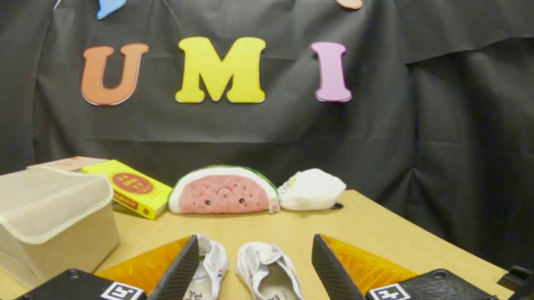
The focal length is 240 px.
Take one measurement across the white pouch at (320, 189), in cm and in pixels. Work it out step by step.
True size ≈ 19.5 cm
Edge pixels: (277, 191), (346, 188)
Apparent size = sqrt((346 - 277)^2 + (191 - 188)^2) = 69 px
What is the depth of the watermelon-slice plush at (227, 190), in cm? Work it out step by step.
True size ≈ 27.2 cm
Edge pixels: (172, 190), (275, 190)
Apparent size = 275 - 172 = 103 px
Distance = focal length * true size / apparent size = 240 * 27.2 / 103 = 63.4 cm
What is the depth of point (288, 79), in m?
0.94
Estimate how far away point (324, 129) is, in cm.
94.9
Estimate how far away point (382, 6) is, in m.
0.96
